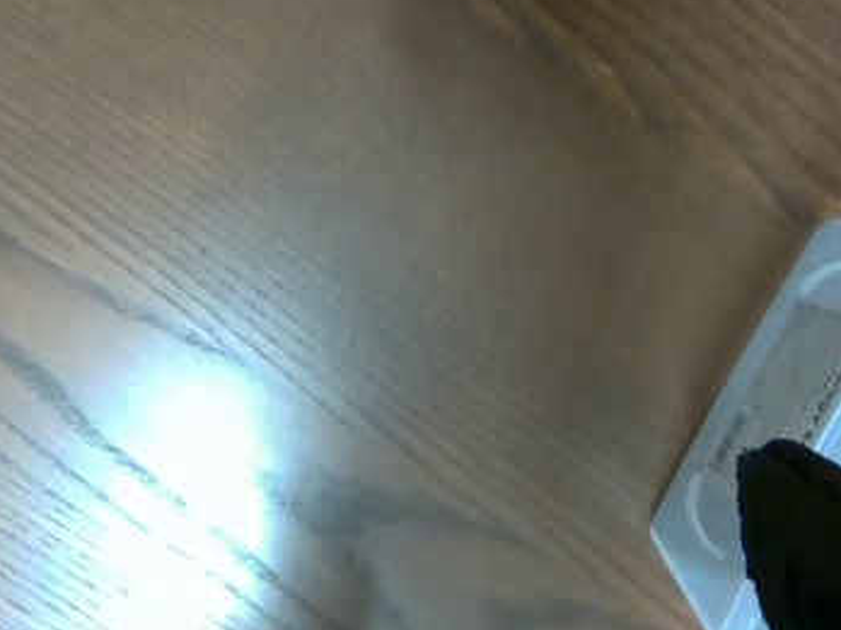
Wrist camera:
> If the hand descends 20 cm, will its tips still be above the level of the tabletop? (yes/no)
yes
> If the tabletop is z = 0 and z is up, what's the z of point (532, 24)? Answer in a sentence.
It's 0.0 cm up.
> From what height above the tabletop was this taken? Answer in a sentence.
The camera is at 33.9 cm.
